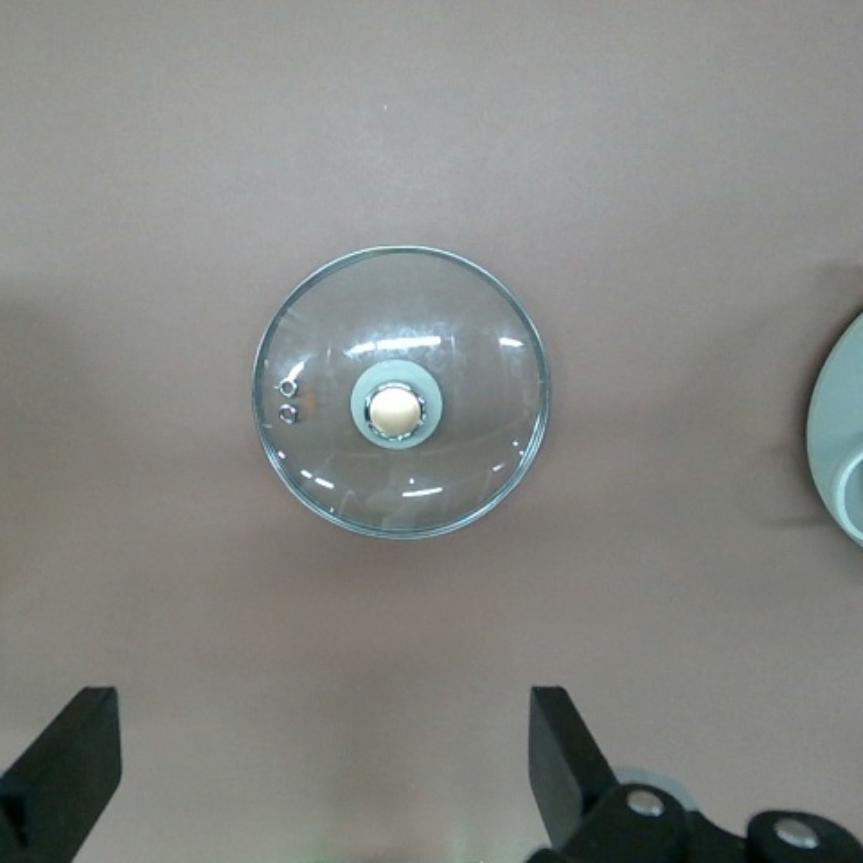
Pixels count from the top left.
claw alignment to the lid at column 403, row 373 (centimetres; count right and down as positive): 3.5, -8.0
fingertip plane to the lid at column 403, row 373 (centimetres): 38.6
